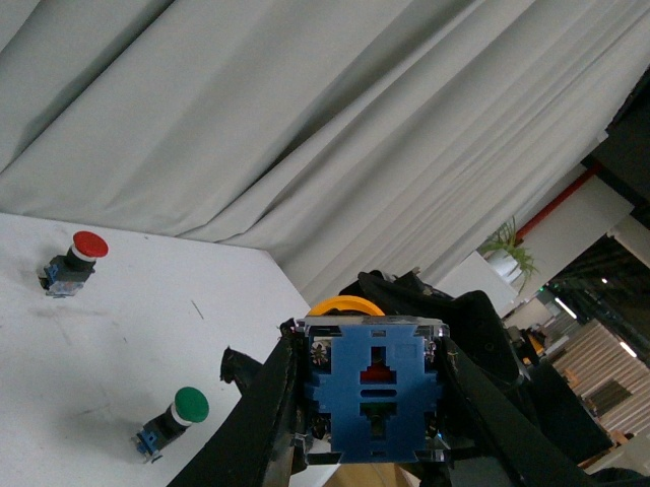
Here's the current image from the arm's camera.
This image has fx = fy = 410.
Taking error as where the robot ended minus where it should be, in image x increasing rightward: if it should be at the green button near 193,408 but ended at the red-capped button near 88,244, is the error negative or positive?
negative

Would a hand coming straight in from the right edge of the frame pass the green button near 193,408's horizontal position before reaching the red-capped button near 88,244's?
yes

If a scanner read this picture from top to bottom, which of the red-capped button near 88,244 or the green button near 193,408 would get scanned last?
the green button

